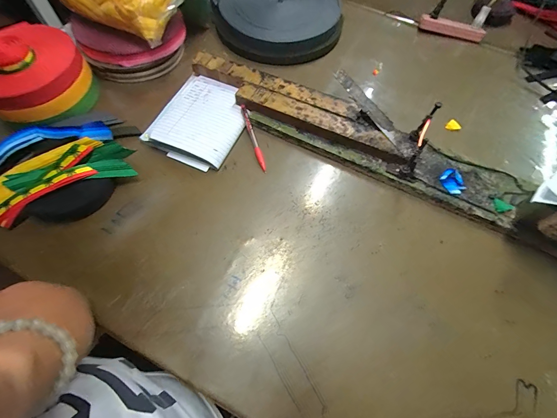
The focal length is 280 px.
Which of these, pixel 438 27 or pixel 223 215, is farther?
pixel 438 27

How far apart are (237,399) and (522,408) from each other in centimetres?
34.2

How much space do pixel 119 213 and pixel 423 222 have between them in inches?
18.51

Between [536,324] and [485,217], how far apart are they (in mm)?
156

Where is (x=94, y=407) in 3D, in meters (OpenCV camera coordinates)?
(-0.138, 0.149, 0.210)

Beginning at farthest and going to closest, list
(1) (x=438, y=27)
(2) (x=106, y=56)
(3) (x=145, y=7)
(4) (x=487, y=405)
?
(1) (x=438, y=27), (2) (x=106, y=56), (3) (x=145, y=7), (4) (x=487, y=405)

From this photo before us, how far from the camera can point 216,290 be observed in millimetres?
384

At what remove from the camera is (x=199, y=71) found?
0.537 metres

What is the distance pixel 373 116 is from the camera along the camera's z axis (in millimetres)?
479

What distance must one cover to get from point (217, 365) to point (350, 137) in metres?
0.387

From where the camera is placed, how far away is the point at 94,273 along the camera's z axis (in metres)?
0.388

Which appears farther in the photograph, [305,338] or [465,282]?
[465,282]

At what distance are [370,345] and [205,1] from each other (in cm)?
72.8

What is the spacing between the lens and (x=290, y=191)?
18.06 inches

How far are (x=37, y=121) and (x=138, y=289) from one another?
0.359m

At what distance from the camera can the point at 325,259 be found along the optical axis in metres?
0.409

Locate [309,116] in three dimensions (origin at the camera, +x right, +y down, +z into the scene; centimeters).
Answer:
(5.2, -15.8, 47.7)

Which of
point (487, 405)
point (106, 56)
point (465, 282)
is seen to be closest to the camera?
point (487, 405)

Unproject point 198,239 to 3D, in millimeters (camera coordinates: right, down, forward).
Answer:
(-119, 45, 416)

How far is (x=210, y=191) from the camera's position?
0.451 metres

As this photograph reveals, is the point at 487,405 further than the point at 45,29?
No

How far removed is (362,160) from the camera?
18.64 inches

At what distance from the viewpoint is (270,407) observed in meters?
0.325
